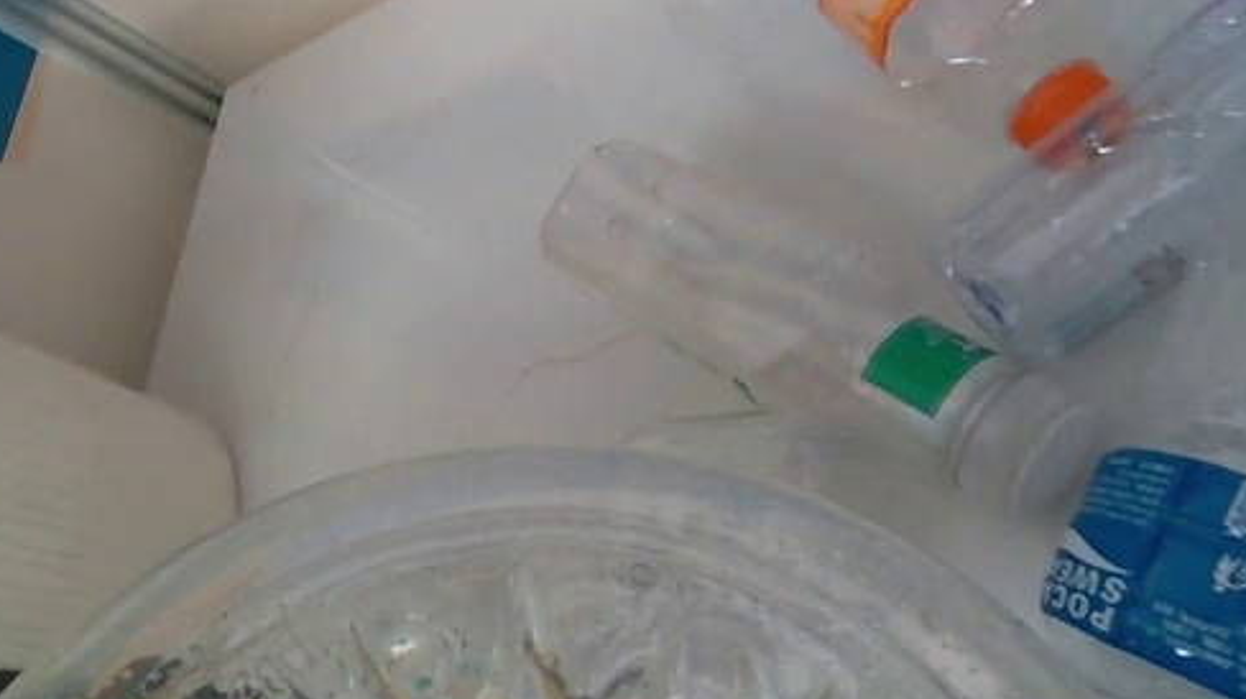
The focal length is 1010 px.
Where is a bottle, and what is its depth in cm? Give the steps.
Position in the image: (769, 302)
Opposite edges: (785, 408), (862, 250)
Span in pixels = sqrt((862 - 785)**2 + (408 - 250)**2) = 176 px
Physical span ~ 5.7 cm
Depth = focal length * physical span / span in pixels = 1010 * 5.7 / 176 = 32.7 cm
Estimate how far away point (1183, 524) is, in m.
0.22
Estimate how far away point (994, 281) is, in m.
0.29
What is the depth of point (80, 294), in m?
0.79
